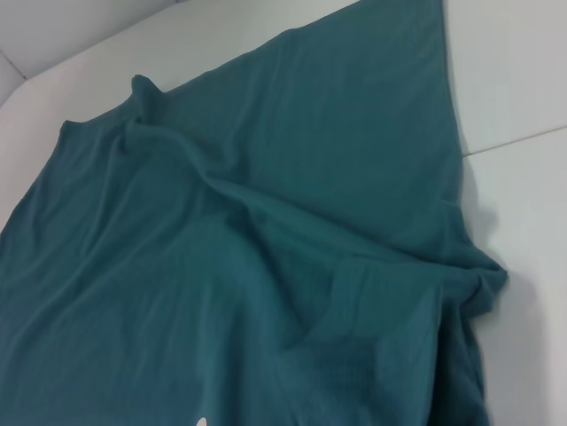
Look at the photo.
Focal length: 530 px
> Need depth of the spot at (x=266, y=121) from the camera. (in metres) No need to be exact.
It's about 0.48 m away.
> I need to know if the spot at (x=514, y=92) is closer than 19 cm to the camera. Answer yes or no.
No
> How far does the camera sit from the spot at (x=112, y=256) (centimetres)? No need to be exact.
It's about 45 cm away.
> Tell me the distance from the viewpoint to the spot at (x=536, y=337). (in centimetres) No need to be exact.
The spot at (x=536, y=337) sits about 24 cm away.
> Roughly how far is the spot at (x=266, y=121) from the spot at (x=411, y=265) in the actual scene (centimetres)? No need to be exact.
I'd say 24 cm.
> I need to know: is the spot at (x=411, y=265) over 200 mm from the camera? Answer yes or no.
Yes
